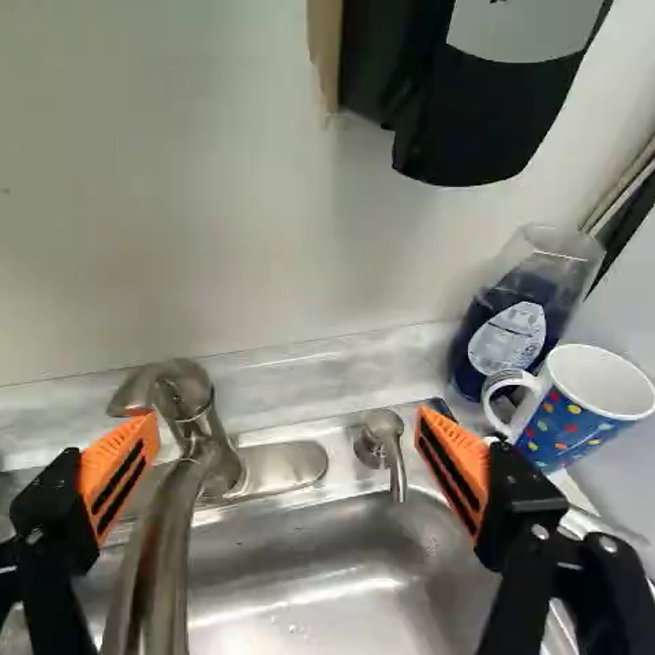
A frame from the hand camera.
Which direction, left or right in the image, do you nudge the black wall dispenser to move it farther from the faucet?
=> Right
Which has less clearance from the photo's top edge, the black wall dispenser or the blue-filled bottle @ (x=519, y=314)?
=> The black wall dispenser
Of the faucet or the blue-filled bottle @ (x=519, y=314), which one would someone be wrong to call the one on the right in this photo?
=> The faucet
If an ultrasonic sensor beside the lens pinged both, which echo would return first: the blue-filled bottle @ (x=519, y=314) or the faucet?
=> The faucet
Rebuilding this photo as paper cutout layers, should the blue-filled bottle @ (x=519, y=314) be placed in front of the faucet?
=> No
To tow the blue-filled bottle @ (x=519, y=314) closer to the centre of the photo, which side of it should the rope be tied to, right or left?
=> Left
